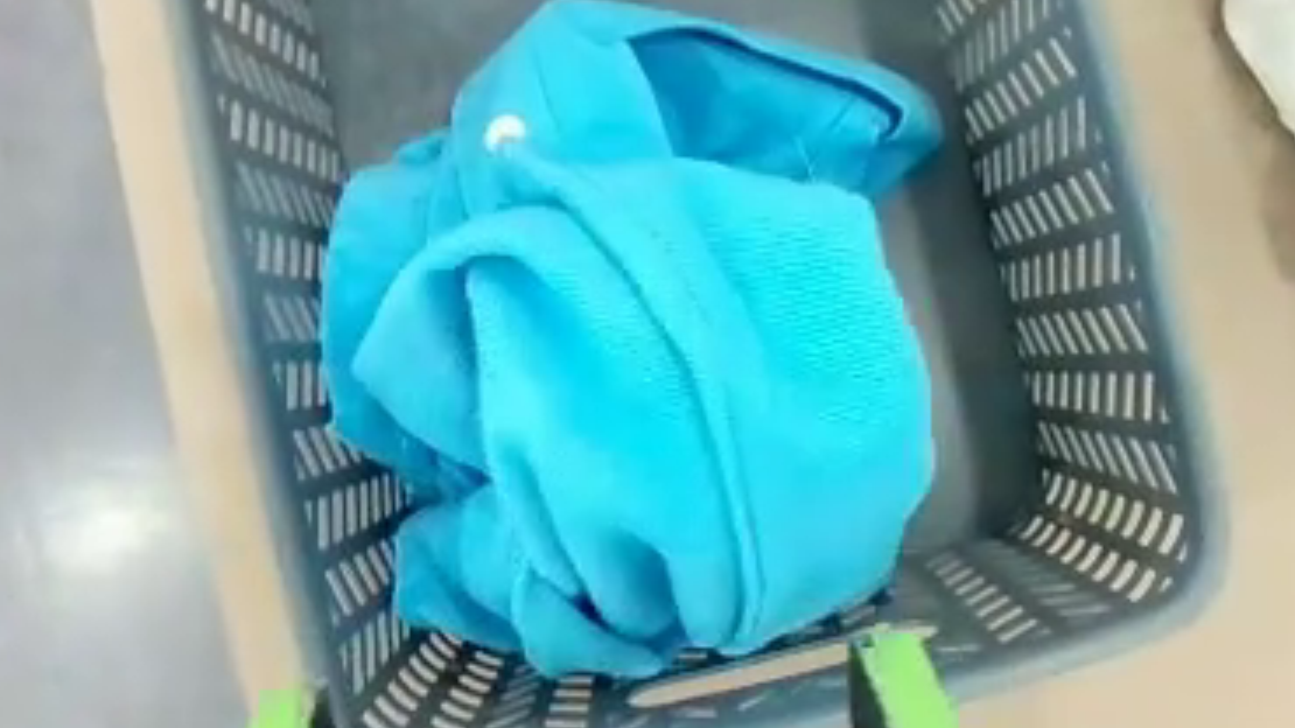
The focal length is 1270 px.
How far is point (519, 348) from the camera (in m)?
0.256
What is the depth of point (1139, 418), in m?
0.307
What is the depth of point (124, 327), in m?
1.310
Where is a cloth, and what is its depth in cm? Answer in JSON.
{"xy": [617, 334], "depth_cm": 25.1}
